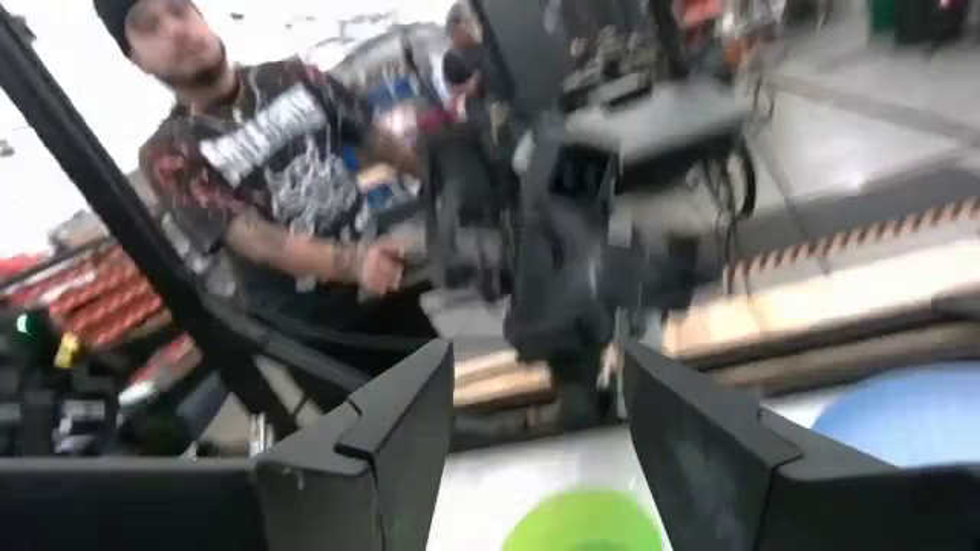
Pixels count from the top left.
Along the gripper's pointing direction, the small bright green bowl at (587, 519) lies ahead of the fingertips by 0.19 m.
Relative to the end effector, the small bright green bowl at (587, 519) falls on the right.
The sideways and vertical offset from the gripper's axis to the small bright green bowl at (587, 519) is 0.06 m to the right and 0.25 m down.
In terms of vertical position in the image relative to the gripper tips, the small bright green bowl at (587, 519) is further down.
